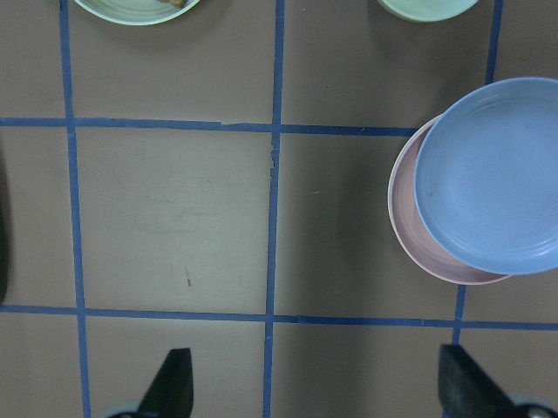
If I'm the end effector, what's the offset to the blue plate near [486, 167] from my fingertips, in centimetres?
22.5 to the right, 7.4 up, 31.5 forward
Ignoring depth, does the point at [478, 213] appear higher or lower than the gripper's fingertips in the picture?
higher
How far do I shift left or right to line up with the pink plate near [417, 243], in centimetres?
15.2 to the right
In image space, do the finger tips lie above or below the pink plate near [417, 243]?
below
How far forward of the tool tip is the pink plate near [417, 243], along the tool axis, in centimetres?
33.0
